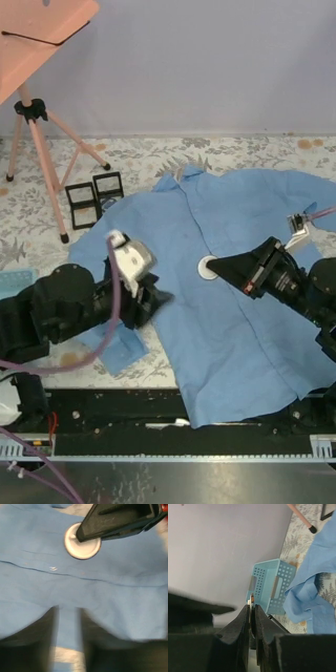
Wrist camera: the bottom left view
1. Looking at this photo, what's the depth of the brooch near (x=82, y=548) in m? Answer in a sentence.
The camera is separated from the brooch near (x=82, y=548) by 0.187 metres.
2. What's the range from the camera to point (x=12, y=527) in m? Answer in a sentence.
The distance from the camera to point (x=12, y=527) is 0.534 metres.
3. Tell me the distance from the viewpoint to point (x=90, y=519). Use m. Answer in a sentence.
Seen from the camera, point (x=90, y=519) lies at a depth of 0.179 metres.
4. Please identify which of point (x=152, y=554) and point (x=12, y=610) is nearest the camera. Answer in a sentence.
Looking at point (x=152, y=554) and point (x=12, y=610), the camera sits closer to point (x=12, y=610).
5. What is the distance between the camera and point (x=58, y=542) in m? Answer in a sentence.
The distance from the camera to point (x=58, y=542) is 0.514 metres.
